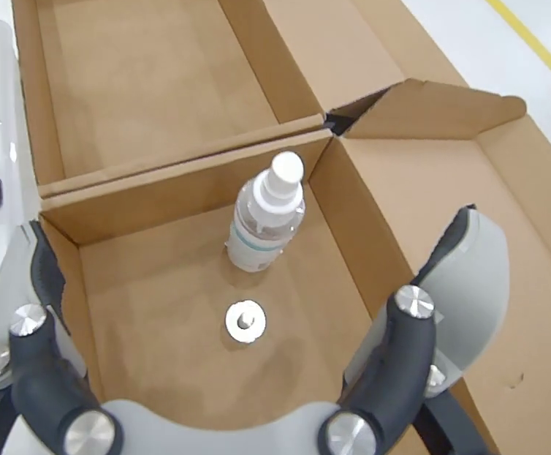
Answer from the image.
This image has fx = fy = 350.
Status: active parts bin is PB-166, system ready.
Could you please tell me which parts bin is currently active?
The active parts bin is PB-166.
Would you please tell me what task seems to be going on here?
The gripper seems to be about to pick up or place items in a cardboard box.
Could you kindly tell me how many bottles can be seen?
Just one bottle.
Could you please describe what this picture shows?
A gripper is positioned over an open cardboard box holding a clear bottle with a white top and a small round metallic object, with another open cardboard box next to it.
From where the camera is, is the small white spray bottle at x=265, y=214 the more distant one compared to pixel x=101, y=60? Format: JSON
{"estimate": false}
